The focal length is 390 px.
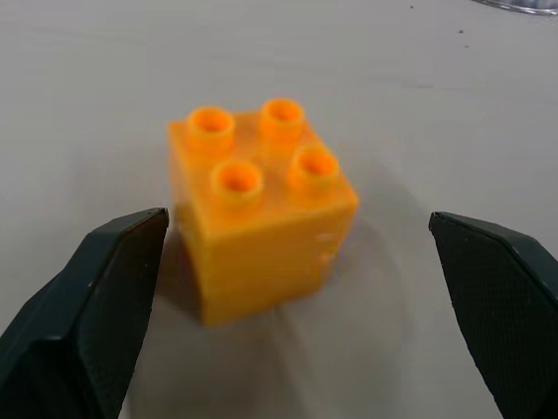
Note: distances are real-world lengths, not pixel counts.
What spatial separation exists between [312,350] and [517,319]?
0.046 metres

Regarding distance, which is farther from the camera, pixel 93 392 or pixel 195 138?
pixel 195 138

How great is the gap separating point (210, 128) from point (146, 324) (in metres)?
0.046

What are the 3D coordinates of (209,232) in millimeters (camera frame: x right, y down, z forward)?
(-13, 4, 72)

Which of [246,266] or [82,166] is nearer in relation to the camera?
[246,266]

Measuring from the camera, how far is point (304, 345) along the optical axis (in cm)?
9.6

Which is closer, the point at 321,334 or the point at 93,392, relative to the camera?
the point at 93,392

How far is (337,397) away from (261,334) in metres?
0.022

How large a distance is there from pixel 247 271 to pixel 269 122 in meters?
0.034

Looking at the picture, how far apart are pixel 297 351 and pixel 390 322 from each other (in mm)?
26

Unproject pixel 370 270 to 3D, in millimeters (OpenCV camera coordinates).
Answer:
(26, 17, 111)

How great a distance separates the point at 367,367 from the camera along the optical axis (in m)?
0.094

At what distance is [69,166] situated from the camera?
0.119m

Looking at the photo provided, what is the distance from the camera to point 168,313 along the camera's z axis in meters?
0.096

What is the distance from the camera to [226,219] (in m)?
0.075

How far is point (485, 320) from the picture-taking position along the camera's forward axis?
7.7 cm

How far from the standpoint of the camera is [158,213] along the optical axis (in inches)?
3.72

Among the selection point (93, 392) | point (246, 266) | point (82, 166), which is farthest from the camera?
point (82, 166)

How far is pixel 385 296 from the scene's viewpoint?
0.349 feet

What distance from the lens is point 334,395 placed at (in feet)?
0.292

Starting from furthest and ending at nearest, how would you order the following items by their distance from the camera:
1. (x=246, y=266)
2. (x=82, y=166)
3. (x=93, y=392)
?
(x=82, y=166) > (x=246, y=266) > (x=93, y=392)

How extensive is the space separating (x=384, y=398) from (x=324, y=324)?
0.85 inches

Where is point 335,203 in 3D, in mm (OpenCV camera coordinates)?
(12, -1, 82)
